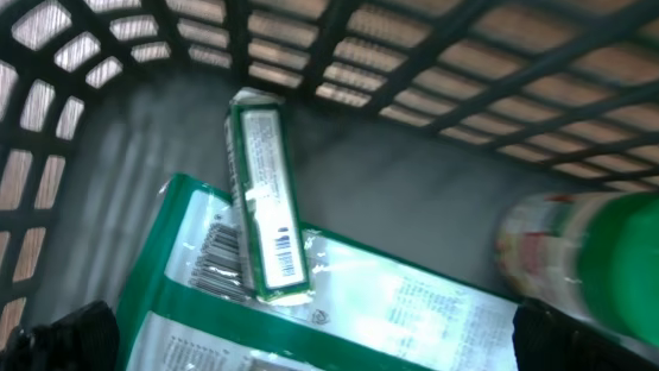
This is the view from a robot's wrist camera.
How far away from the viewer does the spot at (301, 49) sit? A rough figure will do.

roughly 16 centimeters

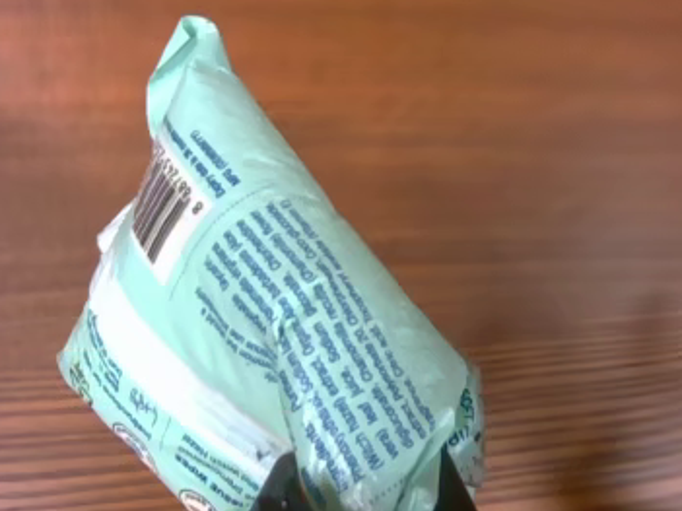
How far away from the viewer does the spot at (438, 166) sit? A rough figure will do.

roughly 34 centimeters

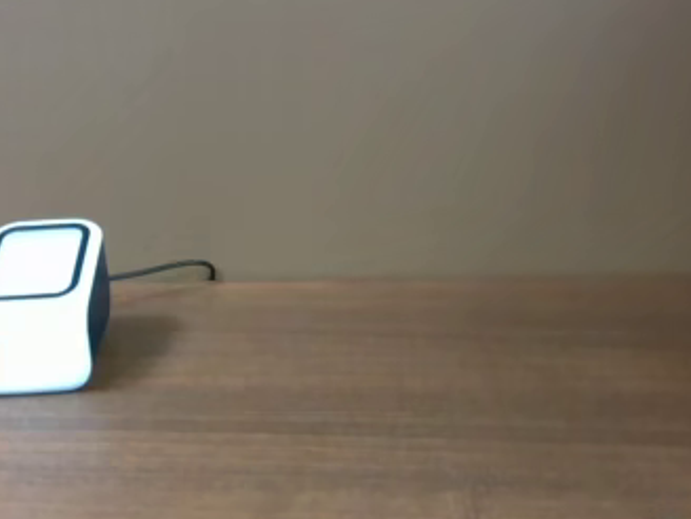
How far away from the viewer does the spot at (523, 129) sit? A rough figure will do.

roughly 58 centimeters

